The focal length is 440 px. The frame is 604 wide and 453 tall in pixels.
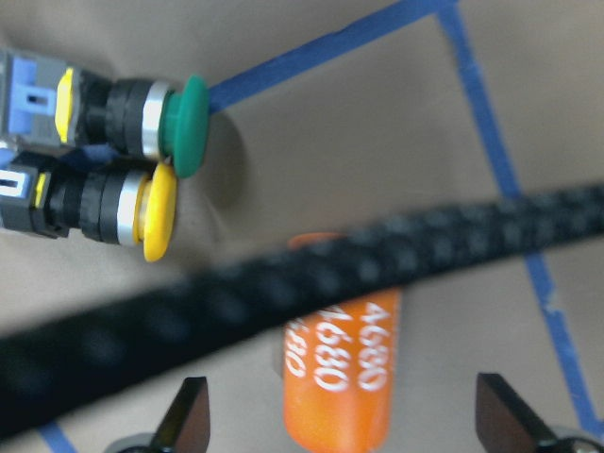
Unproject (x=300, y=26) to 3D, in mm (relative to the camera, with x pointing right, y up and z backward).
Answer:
(-2, 84, -183)

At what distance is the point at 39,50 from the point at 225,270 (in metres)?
0.117

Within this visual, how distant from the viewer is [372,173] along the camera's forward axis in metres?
0.198

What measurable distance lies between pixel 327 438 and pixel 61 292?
0.131 meters

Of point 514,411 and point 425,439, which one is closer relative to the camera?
point 514,411

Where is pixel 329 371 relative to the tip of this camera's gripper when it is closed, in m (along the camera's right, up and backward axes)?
(-0.002, 0.001, -0.013)

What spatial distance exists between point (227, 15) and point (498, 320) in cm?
19.0

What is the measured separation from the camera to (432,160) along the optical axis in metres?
0.200

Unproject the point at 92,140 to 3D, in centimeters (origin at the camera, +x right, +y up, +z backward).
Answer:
(-7.6, 3.2, -15.7)

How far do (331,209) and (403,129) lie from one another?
48 mm

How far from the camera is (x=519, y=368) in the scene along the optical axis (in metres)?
0.226

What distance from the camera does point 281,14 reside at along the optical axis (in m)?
0.181

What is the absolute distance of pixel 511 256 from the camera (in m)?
0.213

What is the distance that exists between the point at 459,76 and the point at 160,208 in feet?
0.455

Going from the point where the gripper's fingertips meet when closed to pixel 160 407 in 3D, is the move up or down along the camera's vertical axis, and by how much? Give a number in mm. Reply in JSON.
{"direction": "down", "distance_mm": 28}

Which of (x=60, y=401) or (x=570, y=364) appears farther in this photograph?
(x=570, y=364)

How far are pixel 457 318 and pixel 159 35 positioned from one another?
187mm

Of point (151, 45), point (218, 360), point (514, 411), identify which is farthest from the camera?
point (218, 360)

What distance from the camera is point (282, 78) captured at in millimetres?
186

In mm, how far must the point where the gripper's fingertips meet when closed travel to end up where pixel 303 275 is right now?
48

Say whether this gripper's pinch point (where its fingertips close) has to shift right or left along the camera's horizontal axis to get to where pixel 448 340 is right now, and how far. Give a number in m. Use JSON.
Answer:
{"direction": "right", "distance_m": 0.060}

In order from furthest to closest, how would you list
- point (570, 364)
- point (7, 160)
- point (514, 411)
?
point (570, 364)
point (7, 160)
point (514, 411)

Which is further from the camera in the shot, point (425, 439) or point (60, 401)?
point (425, 439)

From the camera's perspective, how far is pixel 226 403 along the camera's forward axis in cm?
21.3

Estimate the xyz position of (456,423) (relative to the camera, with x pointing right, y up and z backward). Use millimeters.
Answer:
(79, -102, -229)

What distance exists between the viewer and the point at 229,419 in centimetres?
21.5

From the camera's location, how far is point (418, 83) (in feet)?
0.631
